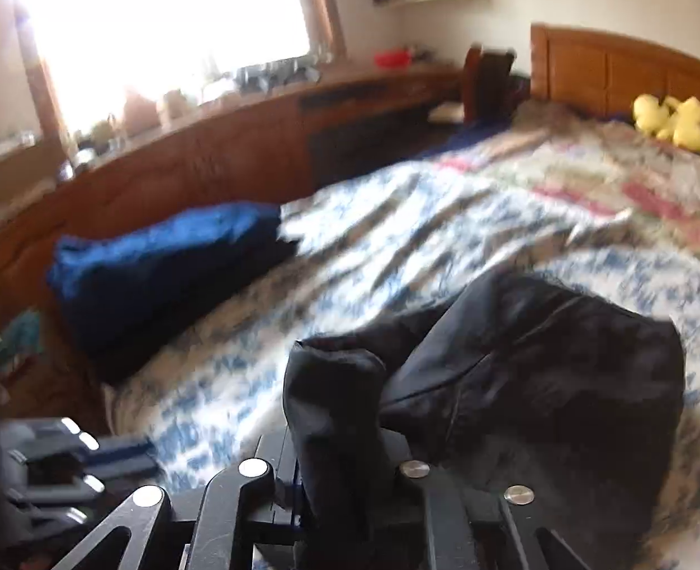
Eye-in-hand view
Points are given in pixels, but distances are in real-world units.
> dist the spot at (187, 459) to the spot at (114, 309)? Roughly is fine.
22 centimetres
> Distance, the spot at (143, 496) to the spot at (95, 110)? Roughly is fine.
145 centimetres
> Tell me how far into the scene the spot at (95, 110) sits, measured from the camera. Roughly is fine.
92 centimetres
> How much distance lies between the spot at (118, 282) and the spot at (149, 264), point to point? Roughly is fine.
5 centimetres
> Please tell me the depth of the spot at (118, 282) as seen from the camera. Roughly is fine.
35 centimetres
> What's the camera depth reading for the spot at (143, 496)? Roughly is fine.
5 centimetres
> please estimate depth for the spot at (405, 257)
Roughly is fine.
50 centimetres
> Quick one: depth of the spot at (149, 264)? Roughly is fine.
38 centimetres
